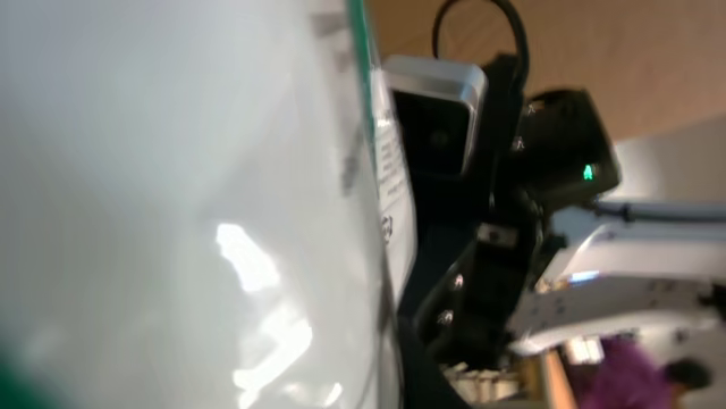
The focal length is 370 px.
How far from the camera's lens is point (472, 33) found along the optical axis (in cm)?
79.6

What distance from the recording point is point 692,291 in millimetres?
344

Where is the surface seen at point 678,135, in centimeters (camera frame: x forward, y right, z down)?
(137.8, 118.2, -26.2)

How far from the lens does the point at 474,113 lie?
13.3 centimetres

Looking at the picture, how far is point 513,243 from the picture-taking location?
0.175 m

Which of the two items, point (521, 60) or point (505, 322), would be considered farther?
point (505, 322)

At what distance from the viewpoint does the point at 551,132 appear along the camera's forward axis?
8.27 inches

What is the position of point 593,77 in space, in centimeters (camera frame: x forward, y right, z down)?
(78.1, 48.7, -27.2)

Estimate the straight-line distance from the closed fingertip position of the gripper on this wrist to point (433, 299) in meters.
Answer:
0.055

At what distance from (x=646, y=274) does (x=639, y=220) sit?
4.4cm

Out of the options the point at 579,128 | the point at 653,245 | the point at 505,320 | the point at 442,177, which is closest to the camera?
the point at 442,177

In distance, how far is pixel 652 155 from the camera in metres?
1.420

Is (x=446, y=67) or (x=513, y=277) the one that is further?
(x=513, y=277)

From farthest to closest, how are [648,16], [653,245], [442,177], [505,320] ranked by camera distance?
[648,16] → [653,245] → [505,320] → [442,177]

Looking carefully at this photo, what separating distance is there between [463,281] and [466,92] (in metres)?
0.085

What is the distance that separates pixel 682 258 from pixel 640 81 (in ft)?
2.135

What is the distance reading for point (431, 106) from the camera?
0.136m

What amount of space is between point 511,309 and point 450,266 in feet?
0.184

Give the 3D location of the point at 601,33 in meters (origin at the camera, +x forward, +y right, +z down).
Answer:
(0.742, 0.480, -0.349)

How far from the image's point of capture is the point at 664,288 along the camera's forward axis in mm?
360

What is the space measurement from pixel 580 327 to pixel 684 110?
2.145ft

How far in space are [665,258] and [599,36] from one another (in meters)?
0.651

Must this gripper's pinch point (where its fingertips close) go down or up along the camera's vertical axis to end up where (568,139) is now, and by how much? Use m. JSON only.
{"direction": "up", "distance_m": 0.071}

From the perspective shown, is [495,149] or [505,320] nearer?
[495,149]

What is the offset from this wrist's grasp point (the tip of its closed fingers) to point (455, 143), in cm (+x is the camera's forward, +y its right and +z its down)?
(5.0, 3.6, -5.8)

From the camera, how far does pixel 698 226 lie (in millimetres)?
286
